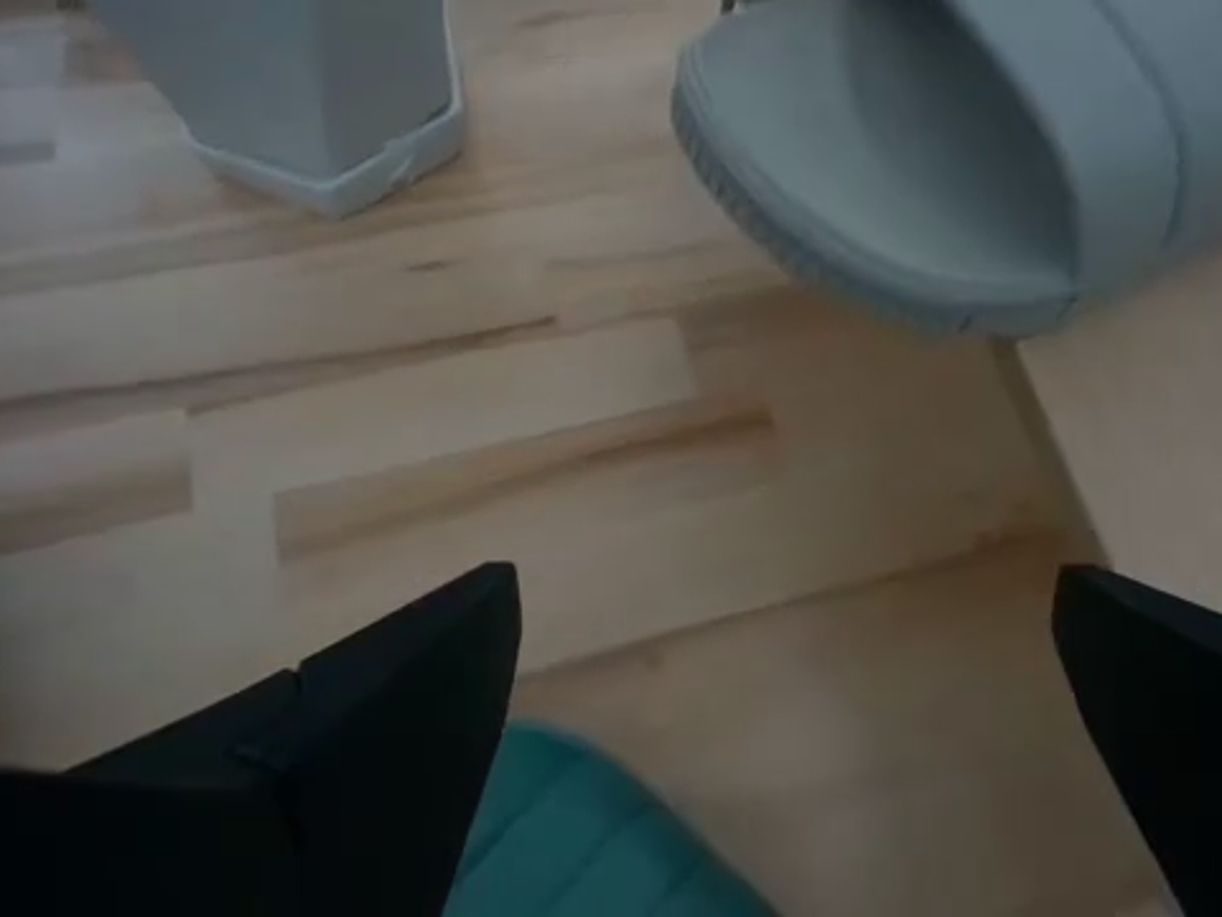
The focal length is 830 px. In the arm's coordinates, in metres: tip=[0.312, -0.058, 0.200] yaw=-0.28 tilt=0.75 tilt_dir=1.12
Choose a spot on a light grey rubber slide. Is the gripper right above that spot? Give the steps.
Light grey rubber slide: at (976, 154)
Spot straight below the gripper: (654, 732)
Error right in the picture ~ 0.056 m
Error up in the picture ~ 0.114 m
Picture right, in the arm's axes = (cos(yaw), sin(yaw)) = (cos(-0.28), sin(-0.28)) = (0.961, -0.276)
Picture up, in the arm's axes = (-sin(yaw), cos(yaw)) = (0.276, 0.961)
Move = error right * picture right + error up * picture up = 0.056 * (0.961, -0.276) + 0.114 * (0.276, 0.961) = (0.085, 0.094) m
New position = tip + move = (0.312, -0.058) + (0.085, 0.094) = (0.397, 0.036) m
Distance to move = sqrt(0.085**2 + 0.094**2) = 0.127 m
Lined up (within 0.02 m)? 0.127 >= 0.02, so no
